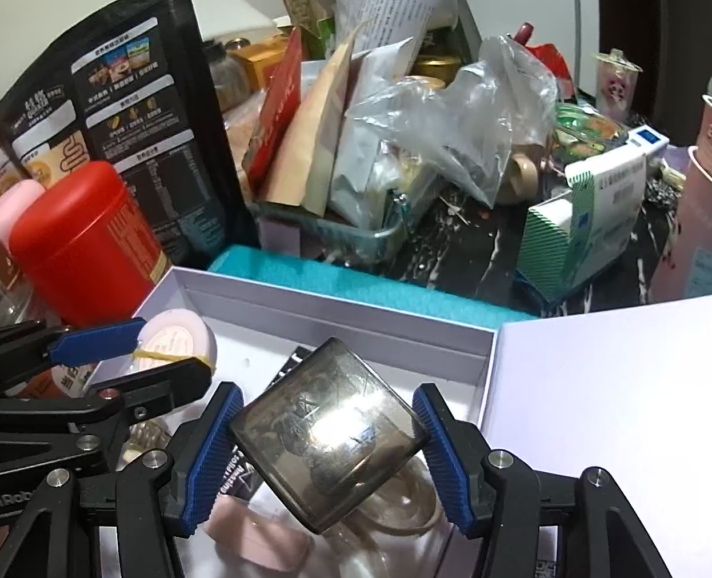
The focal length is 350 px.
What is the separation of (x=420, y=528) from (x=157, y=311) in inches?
8.50

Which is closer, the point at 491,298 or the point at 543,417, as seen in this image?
the point at 543,417

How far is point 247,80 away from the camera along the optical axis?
370 mm

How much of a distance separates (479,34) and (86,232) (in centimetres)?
48.8

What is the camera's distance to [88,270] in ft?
0.578

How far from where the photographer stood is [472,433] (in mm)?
87

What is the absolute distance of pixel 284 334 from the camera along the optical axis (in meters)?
0.236

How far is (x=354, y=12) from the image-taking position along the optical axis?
0.302m

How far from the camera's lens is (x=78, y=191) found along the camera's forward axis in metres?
0.160

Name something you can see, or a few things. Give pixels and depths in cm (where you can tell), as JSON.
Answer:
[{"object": "green striped carton", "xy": [582, 226], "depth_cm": 18.6}, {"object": "box lid", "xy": [650, 409]}, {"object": "smoky translucent square case", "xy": [330, 434], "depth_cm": 8.7}, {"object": "small pink case", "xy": [259, 537], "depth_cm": 11.5}]

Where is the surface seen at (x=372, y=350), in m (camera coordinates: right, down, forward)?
(0.010, 0.037, 0.209)

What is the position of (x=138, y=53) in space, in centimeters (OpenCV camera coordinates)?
(-16.1, -18.3, 18.5)

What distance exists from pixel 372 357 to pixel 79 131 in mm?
295

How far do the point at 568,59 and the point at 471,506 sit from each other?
858 millimetres

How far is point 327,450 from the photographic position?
0.085m

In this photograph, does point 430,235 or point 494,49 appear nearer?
point 494,49

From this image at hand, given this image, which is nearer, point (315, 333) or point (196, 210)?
point (315, 333)

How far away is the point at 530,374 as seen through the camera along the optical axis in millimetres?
132
